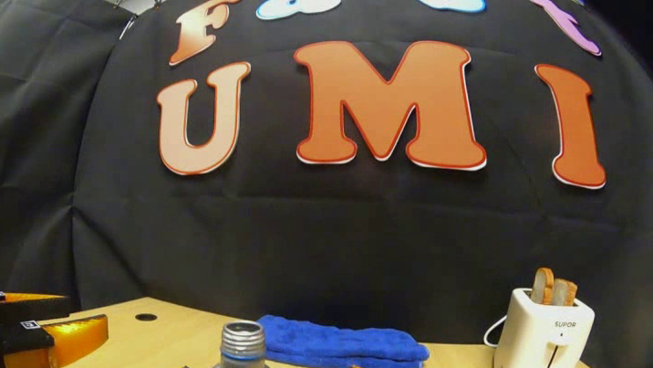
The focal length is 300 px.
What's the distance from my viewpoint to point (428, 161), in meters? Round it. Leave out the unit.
0.50
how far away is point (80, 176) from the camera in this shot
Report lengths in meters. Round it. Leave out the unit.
0.74
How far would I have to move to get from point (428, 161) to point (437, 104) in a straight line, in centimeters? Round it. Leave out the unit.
12
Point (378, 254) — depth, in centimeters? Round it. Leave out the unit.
52
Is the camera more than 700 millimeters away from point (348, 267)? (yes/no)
No.
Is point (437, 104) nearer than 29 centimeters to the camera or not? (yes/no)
No.
